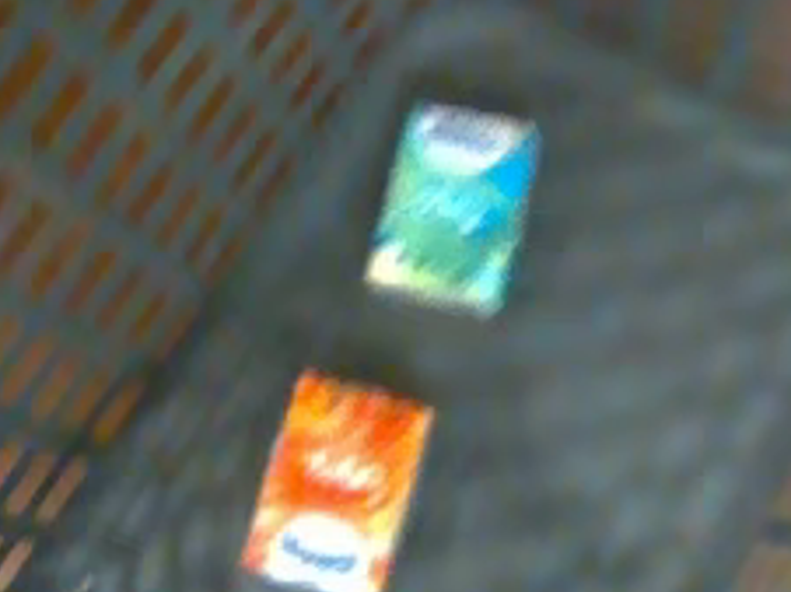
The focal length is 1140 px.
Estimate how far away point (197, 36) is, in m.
0.369
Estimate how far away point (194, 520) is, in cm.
44.8
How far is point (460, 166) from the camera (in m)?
0.455
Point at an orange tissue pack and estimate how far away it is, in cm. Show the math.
Location: (351, 439)
Endpoints: (307, 588), (368, 387)
Span in the image = √((368 - 307)² + (588 - 387)²) = 210 px
True span ≈ 7.6 cm
Distance = focal length · true span / span in the image = 1140 · 7.6 / 210 = 41.3 cm
